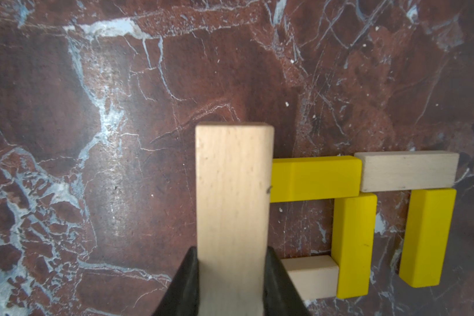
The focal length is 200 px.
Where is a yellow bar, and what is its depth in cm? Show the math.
Position in the image: (306, 178)
Endpoints: (315, 157), (316, 199)
Size in the image = √((316 − 315)² + (199 − 157)²) = 42 px
Actual size ≈ 3.2 cm
Distance from the camera = focal length × actual size ÷ size in the image = 200 × 3.2 ÷ 42 = 15.2 cm
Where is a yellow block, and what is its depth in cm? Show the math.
Position in the image: (432, 204)
Endpoints: (417, 287), (434, 189)
Size in the image = √((434 − 417)² + (287 − 189)²) = 99 px
Actual size ≈ 9.0 cm
Distance from the camera = focal length × actual size ÷ size in the image = 200 × 9.0 ÷ 99 = 18.2 cm
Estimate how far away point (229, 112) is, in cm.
15.2
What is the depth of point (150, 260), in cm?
16.2
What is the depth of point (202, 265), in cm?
8.2
